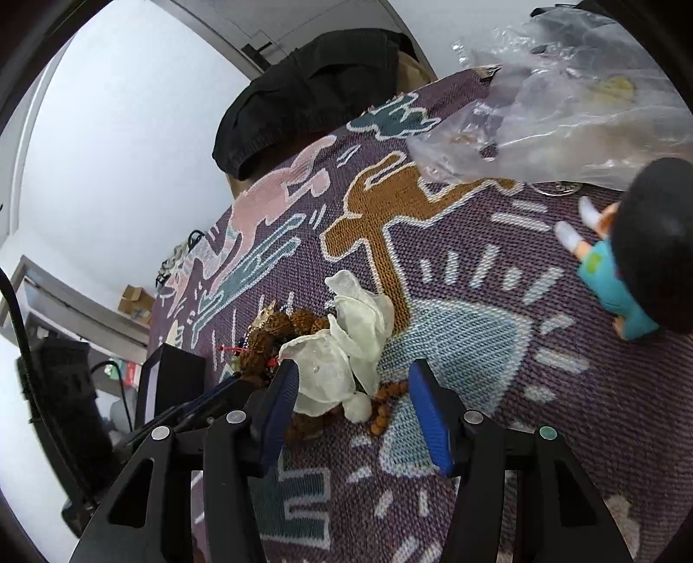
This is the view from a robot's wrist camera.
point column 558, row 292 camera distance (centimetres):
11
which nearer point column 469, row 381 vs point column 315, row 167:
point column 469, row 381
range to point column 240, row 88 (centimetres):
104
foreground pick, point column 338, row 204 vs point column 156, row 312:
point column 338, row 204
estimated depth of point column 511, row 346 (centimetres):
12
